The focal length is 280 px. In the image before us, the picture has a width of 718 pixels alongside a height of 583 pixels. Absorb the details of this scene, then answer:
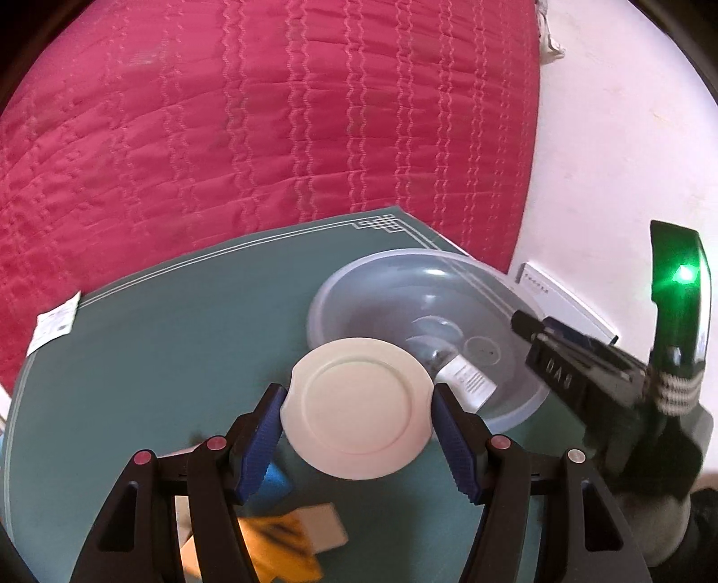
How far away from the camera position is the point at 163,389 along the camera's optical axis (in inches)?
8.03

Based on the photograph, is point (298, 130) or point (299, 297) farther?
point (298, 130)

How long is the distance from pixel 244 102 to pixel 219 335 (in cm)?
34.8

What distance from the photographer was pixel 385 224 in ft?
1.470

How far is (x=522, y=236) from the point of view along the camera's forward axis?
0.776m

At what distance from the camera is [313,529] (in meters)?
0.123

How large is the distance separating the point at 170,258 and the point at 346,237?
30.8 cm

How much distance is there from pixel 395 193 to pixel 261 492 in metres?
0.530

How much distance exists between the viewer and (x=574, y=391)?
9.2 centimetres

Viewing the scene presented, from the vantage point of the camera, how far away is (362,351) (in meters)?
0.124

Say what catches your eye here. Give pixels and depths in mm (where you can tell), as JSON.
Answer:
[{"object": "small white plate", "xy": [359, 408], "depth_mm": 109}, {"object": "green mat", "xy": [157, 350], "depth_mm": 238}, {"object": "clear plastic bowl", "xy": [359, 287]}, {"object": "paper label", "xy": [467, 381], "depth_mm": 186}, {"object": "paper tag", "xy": [54, 325]}, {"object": "blue block", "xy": [276, 482], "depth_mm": 149}]

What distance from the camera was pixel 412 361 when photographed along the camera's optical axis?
122mm

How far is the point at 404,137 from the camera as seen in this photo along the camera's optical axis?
44.4 cm

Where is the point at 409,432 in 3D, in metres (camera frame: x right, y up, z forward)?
(0.019, -0.047, 0.103)

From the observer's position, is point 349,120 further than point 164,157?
Yes

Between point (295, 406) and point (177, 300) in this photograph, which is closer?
point (295, 406)

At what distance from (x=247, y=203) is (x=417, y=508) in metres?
0.464

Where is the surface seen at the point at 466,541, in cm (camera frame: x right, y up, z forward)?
(6.8, -14.6, 12.3)
